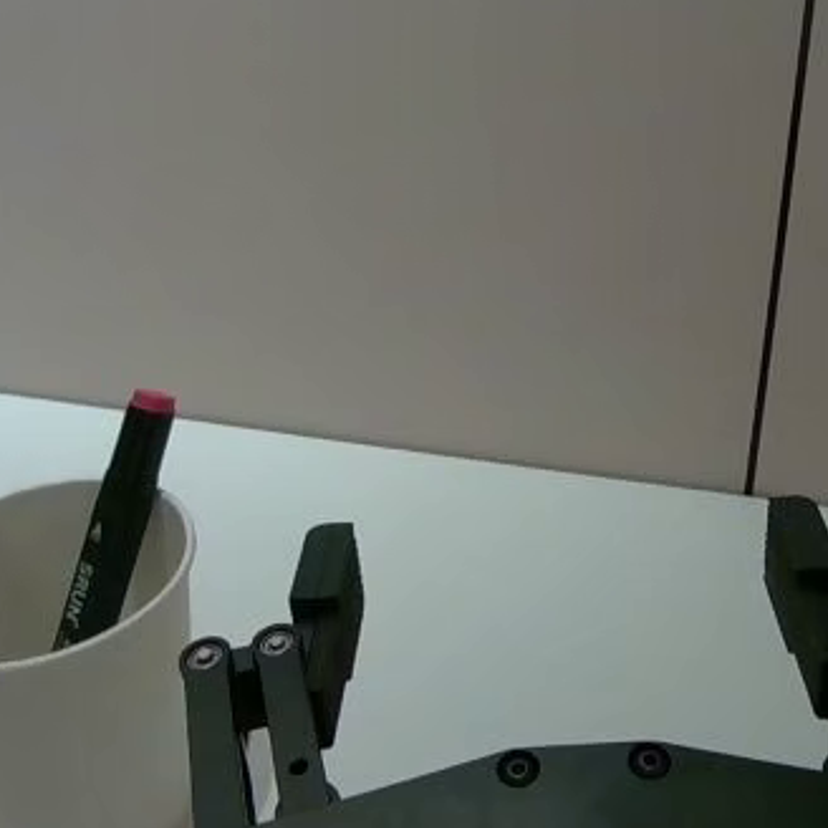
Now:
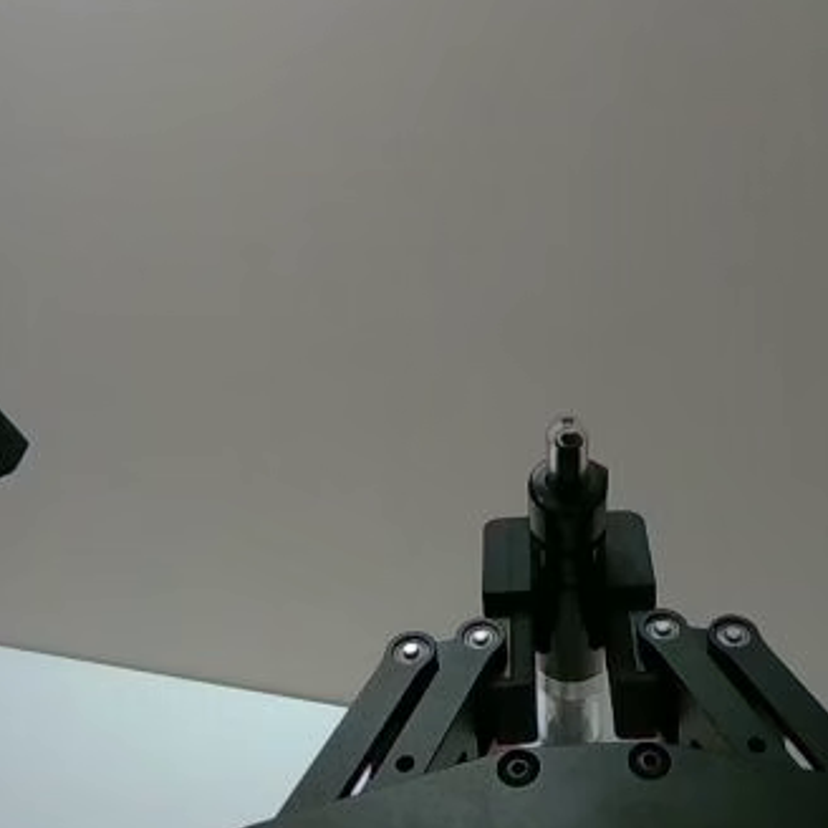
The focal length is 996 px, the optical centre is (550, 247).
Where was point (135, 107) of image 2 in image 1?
out of view
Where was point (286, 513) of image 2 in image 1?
out of view
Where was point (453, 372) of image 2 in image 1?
[121, 59]
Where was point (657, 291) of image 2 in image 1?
out of view
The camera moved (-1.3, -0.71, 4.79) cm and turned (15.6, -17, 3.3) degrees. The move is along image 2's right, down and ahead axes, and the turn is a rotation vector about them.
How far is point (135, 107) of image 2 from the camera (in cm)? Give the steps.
Match in image 1: out of view, so can't triangulate
Estimated depth ~ 62.2 cm
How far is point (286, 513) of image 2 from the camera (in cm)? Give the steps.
Match in image 1: out of view, so can't triangulate
Estimated depth ~ 64.6 cm
